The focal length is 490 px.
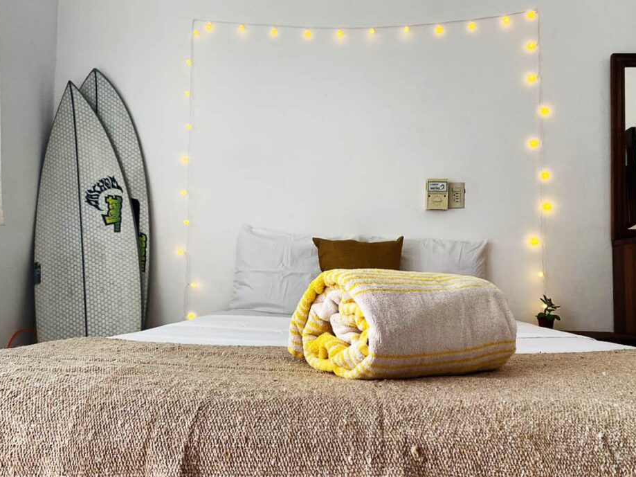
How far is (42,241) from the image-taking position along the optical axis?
2.32 meters

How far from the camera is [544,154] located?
2.40 meters

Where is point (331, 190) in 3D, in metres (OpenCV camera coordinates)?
(0.07, -0.24, 2.46)

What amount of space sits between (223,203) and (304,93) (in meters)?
0.69

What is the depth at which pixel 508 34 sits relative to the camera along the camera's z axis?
8.04ft

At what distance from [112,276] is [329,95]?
139 centimetres

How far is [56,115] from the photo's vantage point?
2.47 meters

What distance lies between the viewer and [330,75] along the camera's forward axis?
2.51 m

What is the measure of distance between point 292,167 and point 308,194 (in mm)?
160

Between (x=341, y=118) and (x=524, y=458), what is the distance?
6.97ft

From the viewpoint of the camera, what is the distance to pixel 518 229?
2.39m

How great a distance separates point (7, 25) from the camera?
85.7 inches

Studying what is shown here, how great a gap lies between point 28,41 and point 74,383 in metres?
2.28

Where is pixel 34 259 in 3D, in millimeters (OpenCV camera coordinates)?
(-1359, 103, 2335)

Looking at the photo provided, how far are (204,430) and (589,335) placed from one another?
6.50ft

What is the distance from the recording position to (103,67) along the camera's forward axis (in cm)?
257

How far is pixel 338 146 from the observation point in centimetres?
248

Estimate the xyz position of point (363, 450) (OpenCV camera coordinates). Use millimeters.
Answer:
(51, 236, 548)
